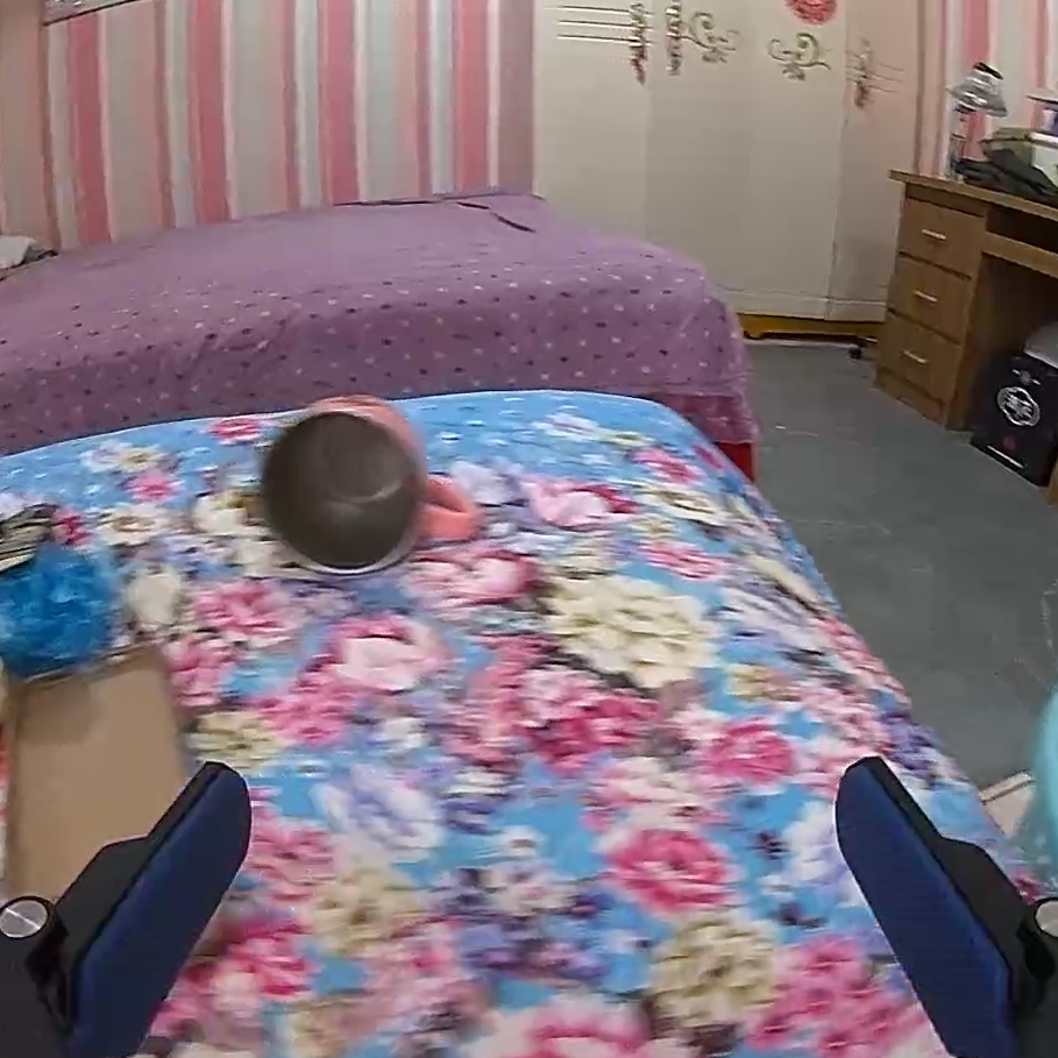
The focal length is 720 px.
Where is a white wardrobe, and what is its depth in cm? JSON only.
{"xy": [712, 58], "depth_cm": 194.9}
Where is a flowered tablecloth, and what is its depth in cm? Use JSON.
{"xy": [494, 712], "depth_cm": 25.3}
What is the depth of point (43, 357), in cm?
83.1
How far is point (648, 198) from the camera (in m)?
2.198
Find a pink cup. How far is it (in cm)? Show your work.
Location: (353, 490)
Endpoints: (294, 418), (403, 558)
Apparent size = √((403 - 294)² + (558 - 418)²) = 177 px
Real size ≈ 8.0 cm
Depth = focal length · real size / apparent size = 720 · 8.0 / 177 = 32.5 cm
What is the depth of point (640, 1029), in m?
0.156
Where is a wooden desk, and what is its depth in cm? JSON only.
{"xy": [1003, 293], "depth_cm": 163.5}
